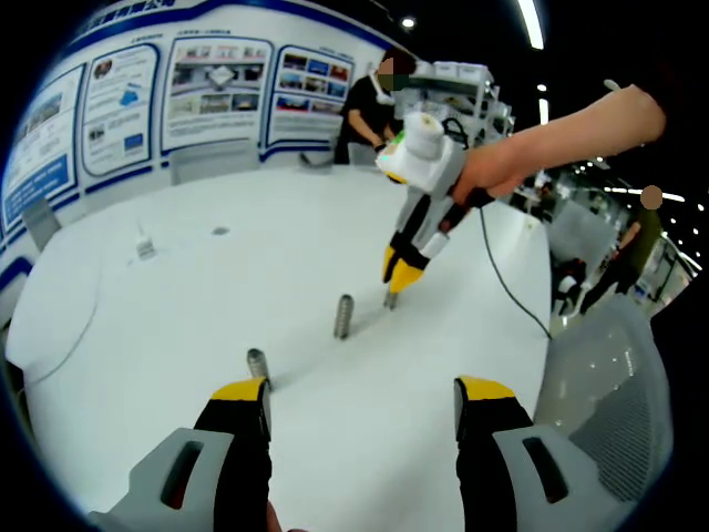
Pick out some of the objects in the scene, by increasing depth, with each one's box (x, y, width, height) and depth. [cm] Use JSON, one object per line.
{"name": "silver metal bolt", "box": [247, 348, 26, 41], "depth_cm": 15.5}
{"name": "silver metal bolt", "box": [335, 295, 19, 44], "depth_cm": 23.2}
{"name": "silver metal bolt", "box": [383, 291, 16, 19], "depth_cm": 30.5}
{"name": "grey chair", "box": [169, 140, 90, 45], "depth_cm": 70.3}
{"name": "grey chair", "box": [348, 143, 29, 24], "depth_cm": 136.0}
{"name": "white information poster", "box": [267, 45, 86, 100], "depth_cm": 184.2}

